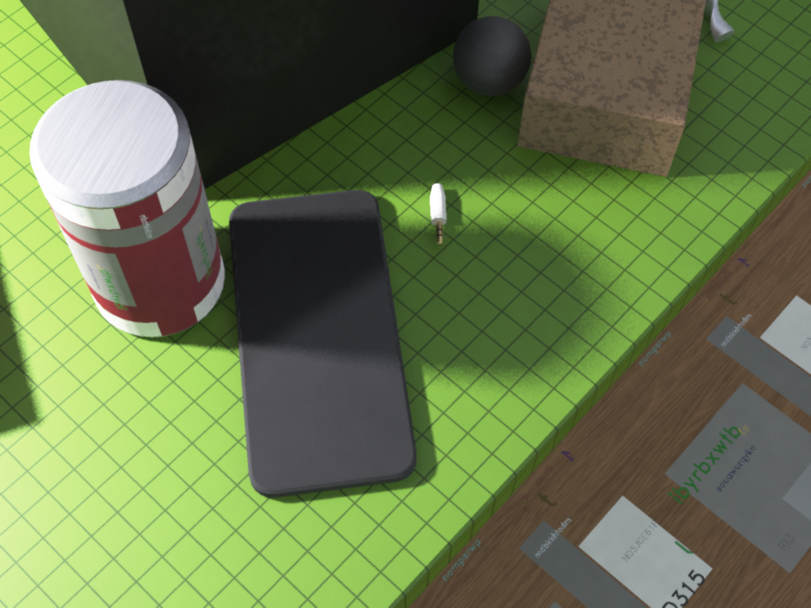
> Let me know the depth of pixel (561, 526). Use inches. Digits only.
49.5
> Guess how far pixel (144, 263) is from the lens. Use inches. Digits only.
20.0
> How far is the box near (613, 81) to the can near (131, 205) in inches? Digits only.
10.3
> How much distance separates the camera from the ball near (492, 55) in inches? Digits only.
24.1
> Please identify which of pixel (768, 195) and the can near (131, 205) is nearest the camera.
can near (131, 205)
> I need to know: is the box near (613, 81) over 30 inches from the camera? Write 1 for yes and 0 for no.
0
